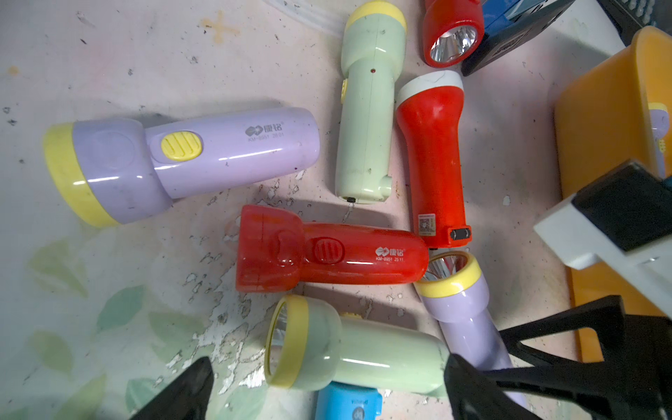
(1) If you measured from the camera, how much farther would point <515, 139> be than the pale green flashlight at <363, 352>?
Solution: 11.6 cm more distance.
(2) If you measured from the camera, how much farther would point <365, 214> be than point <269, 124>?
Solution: 5.6 cm more distance.
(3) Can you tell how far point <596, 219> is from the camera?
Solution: Roughly 10.9 cm from the viewpoint.
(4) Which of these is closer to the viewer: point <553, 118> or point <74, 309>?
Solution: Looks like point <74, 309>.
